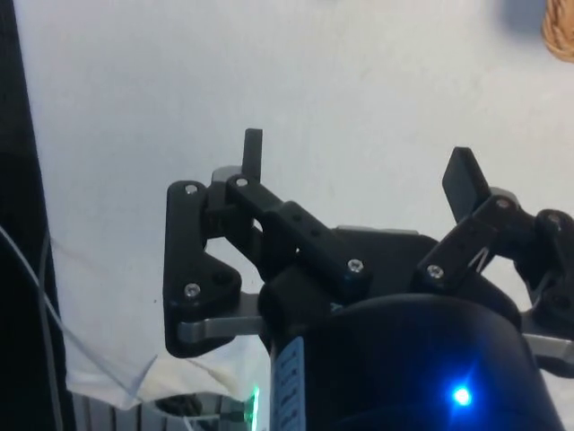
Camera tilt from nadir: 38°
